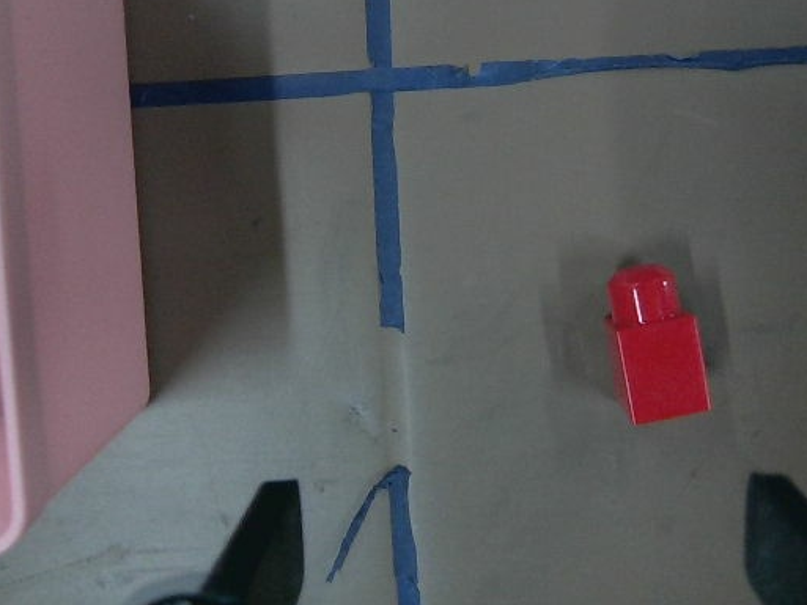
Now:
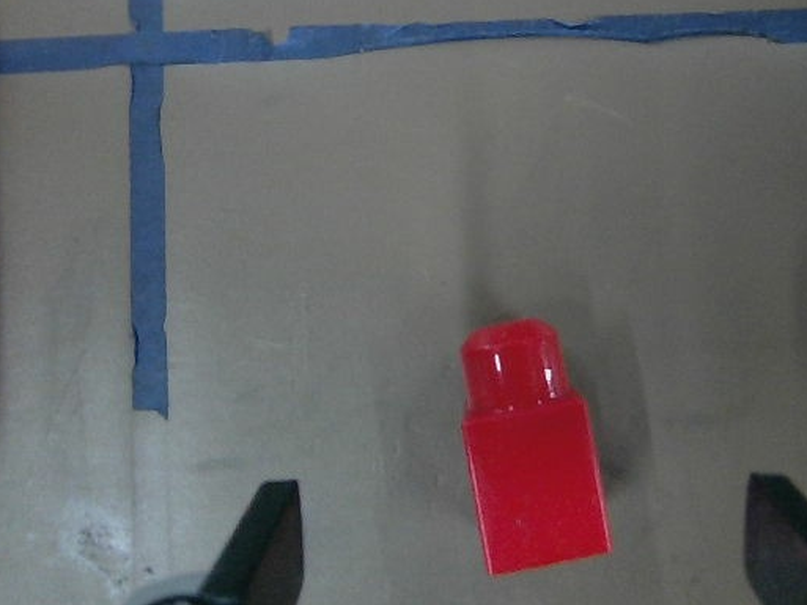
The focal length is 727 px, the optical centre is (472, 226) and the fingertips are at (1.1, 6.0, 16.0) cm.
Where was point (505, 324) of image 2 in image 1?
[638, 268]
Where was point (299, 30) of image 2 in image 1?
[488, 65]
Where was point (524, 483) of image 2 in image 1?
[654, 369]
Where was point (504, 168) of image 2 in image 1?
[632, 160]
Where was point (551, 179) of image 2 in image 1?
[664, 168]
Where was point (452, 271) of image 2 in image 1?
[595, 231]
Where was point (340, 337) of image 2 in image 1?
[520, 276]
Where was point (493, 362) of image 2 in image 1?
[632, 293]
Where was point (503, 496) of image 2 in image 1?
[641, 377]
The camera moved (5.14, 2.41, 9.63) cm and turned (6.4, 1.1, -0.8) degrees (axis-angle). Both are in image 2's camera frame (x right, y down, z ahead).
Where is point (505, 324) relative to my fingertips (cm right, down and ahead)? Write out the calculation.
In image 1: (638, 268)
Lens distortion: small
Without the rotation = (638, 268) rotated by (-6.4, -1.1, 0.8) degrees = (624, 352)
Parallax in x = 624 - 505 = 119 px
Pixels from centre = 624 - 472 = 152 px
Depth = (focal length * move right - pixels from centre * move ahead) / parallax = (727 * 5.14 - 152 * 9.63) / 119 = (3736.78 - 1463.76) / 119 = 2273.02 / 119 = 19.1 cm
Right of the camera = (x - centre x) * depth / focal length = (505 - 472) * 19.1 / 727 = 0.9 cm
Down from the camera = (y - centre y) * depth / focal length = (324 - 226) * 19.1 / 727 = 2.6 cm
From the fingertips = (right, down, depth) - fingertips = (0.9, 2.6, 19.1) - (1.1, 6.0, 16.0) = (-0.2, -3.4, 3.1) cm
Between the fingers? no
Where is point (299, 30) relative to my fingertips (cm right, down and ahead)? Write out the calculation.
In image 1: (488, 65)
Lens distortion: small
Without the rotation = (488, 65) rotated by (-6.4, -1.1, 0.8) degrees = (476, 149)
Parallax in x = 476 - 299 = 177 px
Pixels from centre = 476 - 472 = 4 px
Depth = (focal length * move right - pixels from centre * move ahead) / parallax = (727 * 5.14 - 4 * 9.63) / 177 = (3736.78 - 38.52) / 177 = 3698.26 / 177 = 20.9 cm
Right of the camera = (x - centre x) * depth / focal length = (299 - 472) * 20.9 / 727 = -5.0 cm
Down from the camera = (y - centre y) * depth / focal length = (30 - 226) * 20.9 / 727 = -5.6 cm
From the fingertips = (right, down, depth) - fingertips = (-5.0, -5.6, 20.9) - (1.1, 6.0, 16.0) = (-6.1, -11.6, 4.9) cm
Between the fingers? no
